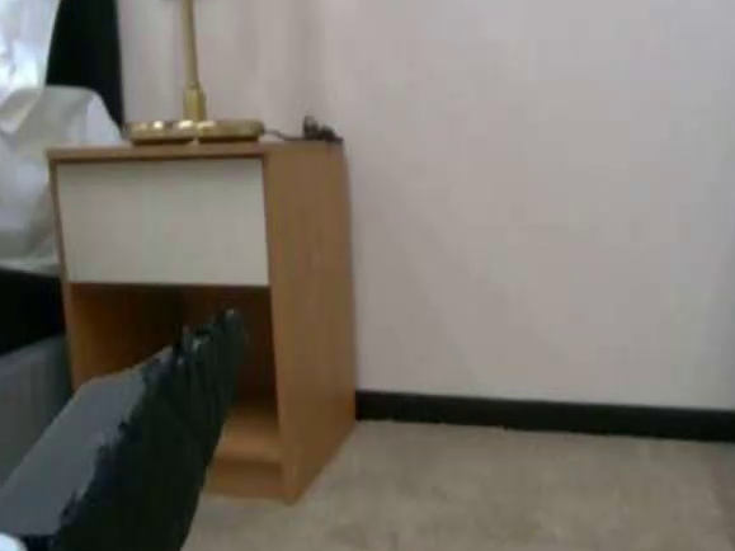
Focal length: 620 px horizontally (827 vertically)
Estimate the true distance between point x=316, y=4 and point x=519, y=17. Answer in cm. Around 40.2 cm, point to point.
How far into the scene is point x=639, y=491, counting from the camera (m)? It's 0.967 m away.
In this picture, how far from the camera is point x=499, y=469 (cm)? Close to 107.8 cm.
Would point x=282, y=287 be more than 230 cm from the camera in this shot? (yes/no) no
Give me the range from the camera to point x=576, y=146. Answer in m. The depth is 1.127 m.
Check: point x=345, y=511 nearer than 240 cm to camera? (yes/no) yes
